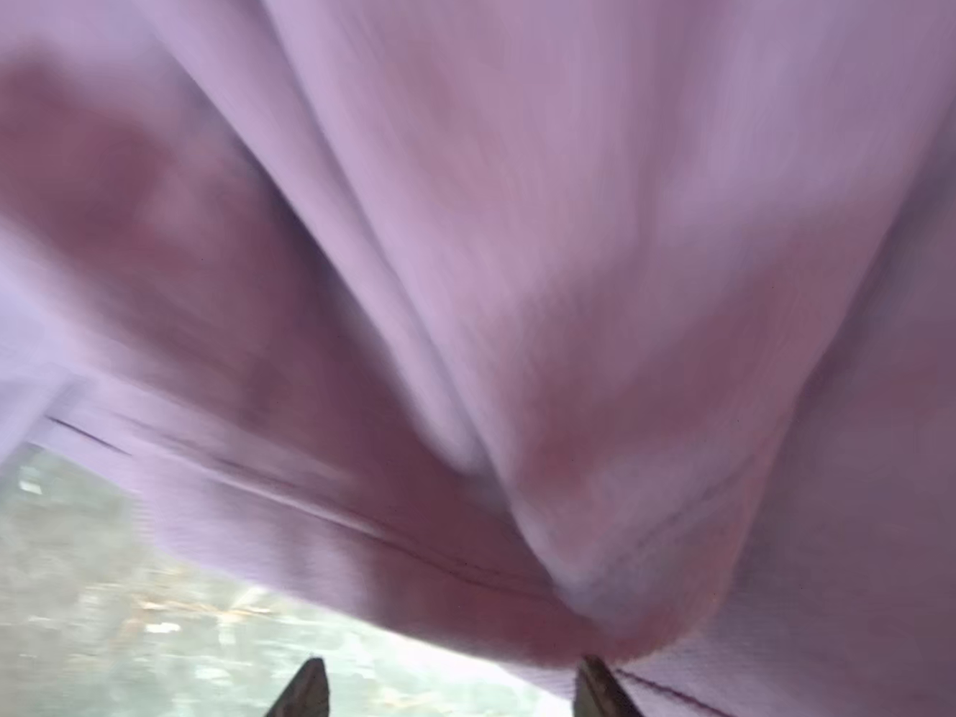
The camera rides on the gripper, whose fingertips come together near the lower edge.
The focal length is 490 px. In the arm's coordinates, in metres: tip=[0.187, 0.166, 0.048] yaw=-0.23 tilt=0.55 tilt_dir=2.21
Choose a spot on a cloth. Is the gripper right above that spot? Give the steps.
Cloth: pixel (393, 234)
Where the gripper would land: (513, 600)
Gap right in the image ≈ -0.021 m
Gap up in the image ≈ 0.085 m
Image right, in the arm's axes = (cos(yaw), sin(yaw)) = (cos(-0.23), sin(-0.23)) = (0.974, -0.228)
Image up, in the arm's axes = (-sin(yaw), cos(yaw)) = (0.228, 0.974)
Move = gap right × image right + gap up × image up = -0.021 × (0.974, -0.228) + 0.085 × (0.228, 0.974) = (-0.001, 0.088) m
Target = tip + move = (0.187, 0.166) + (-0.001, 0.088) = (0.186, 0.254) m
Distance to move = √((-0.001)² + 0.088²) = 0.088 m
Lined up (within 0.02 m)? 0.088 ≥ 0.02, so no
